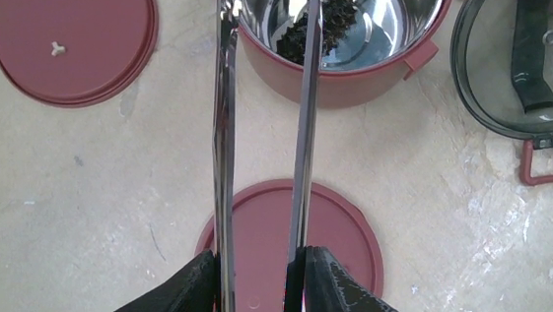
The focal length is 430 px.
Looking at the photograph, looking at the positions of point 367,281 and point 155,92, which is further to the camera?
point 155,92

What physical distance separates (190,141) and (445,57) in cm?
22.0

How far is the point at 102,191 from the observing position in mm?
353

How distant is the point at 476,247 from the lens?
32.4cm

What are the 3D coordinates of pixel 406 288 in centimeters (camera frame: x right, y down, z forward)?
(10.2, 10.4, 32.3)

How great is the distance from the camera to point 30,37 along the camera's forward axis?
0.367 m

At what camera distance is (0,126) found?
36.8 centimetres

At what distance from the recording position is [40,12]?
370 millimetres

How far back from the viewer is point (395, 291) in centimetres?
32.3

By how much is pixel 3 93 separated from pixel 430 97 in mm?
361

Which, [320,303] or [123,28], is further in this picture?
[123,28]

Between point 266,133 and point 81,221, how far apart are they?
0.554 ft

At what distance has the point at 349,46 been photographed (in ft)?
1.140

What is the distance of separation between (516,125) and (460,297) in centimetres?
13.9

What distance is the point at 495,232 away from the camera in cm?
32.4

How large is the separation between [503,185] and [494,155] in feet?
0.083

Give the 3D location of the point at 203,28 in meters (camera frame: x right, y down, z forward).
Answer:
(-0.061, -0.108, 0.369)

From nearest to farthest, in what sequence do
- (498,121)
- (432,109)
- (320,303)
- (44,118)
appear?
(320,303) → (498,121) → (432,109) → (44,118)

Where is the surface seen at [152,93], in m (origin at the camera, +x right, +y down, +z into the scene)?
(-0.104, -0.052, 0.363)

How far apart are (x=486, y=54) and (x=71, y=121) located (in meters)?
0.343

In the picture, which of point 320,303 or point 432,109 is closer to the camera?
point 320,303

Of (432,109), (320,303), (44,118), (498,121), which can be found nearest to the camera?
(320,303)

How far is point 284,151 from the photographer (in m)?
0.347
